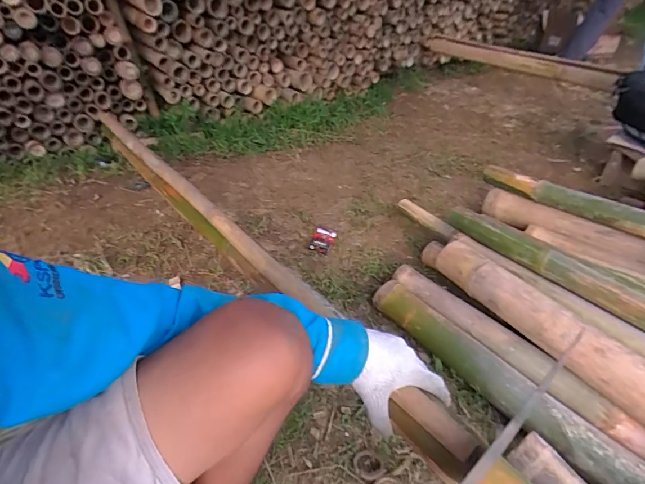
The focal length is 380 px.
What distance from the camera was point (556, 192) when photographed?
41.76 inches

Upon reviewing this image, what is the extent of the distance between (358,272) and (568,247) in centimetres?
55.1

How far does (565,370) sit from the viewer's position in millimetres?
701

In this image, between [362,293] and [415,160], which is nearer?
[362,293]

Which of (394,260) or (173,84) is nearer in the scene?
(394,260)

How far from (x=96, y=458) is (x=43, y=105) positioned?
1622mm

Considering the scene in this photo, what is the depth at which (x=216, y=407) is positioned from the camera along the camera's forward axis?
30.4 cm

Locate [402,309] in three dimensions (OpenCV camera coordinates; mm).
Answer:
(185, 156, 882)

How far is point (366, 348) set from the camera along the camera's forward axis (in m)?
0.514

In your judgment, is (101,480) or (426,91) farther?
(426,91)

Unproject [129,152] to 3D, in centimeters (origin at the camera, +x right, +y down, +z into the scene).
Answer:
(-63.8, -29.7, 125.9)

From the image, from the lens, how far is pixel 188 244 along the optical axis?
3.799ft

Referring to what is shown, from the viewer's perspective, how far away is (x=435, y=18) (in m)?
2.326

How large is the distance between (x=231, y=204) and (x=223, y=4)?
93.4 centimetres

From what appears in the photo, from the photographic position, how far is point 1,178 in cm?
138.1

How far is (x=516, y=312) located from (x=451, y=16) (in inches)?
92.14

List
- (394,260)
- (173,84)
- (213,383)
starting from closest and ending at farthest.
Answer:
(213,383) → (394,260) → (173,84)

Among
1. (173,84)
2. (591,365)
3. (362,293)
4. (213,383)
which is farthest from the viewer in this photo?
(173,84)

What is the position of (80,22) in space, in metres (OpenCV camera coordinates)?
(-0.928, -0.841, 1.460)

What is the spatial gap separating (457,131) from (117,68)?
1.615 meters

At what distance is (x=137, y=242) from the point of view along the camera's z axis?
1169 mm

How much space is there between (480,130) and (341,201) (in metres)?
1.038

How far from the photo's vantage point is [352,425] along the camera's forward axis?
2.449 feet
